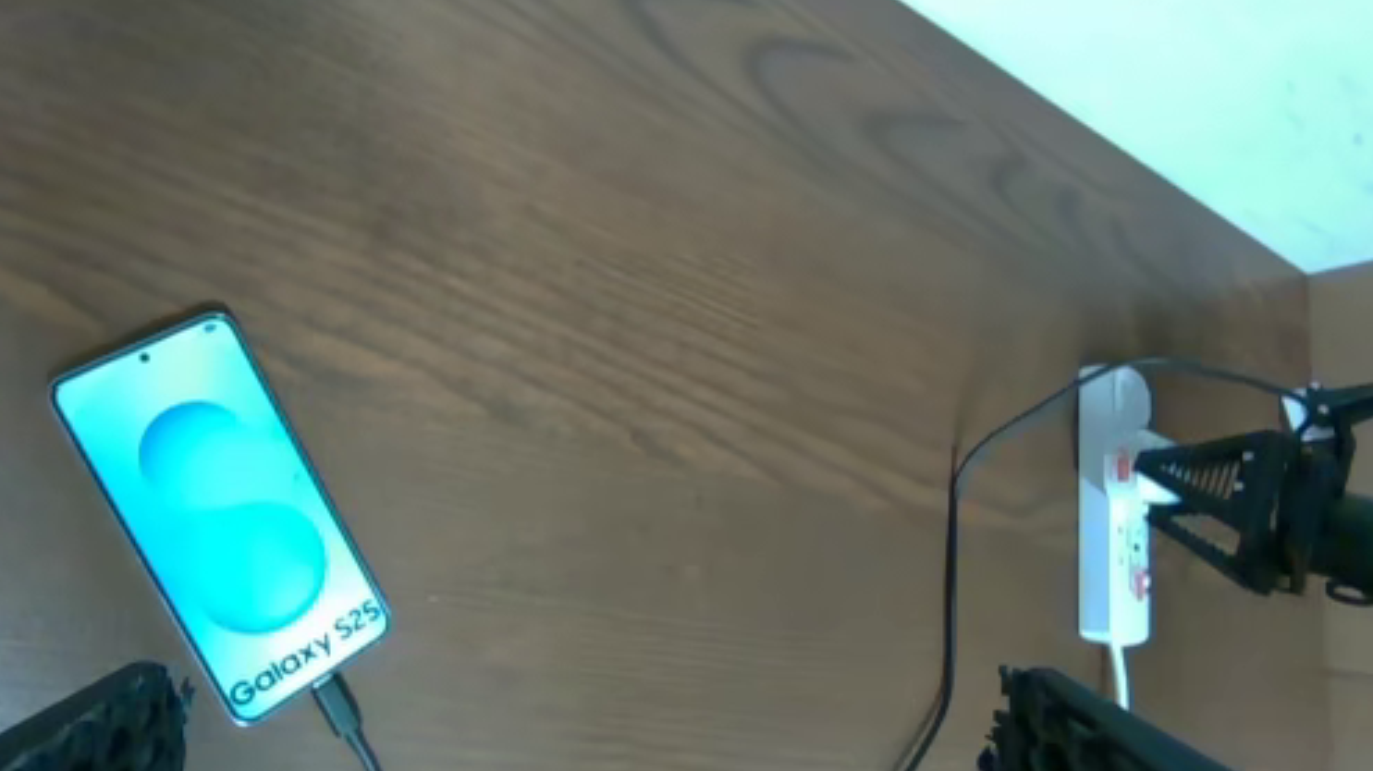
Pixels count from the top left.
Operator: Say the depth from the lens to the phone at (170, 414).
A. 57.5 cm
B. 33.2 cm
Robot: B
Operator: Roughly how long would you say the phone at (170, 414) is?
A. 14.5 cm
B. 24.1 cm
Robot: A
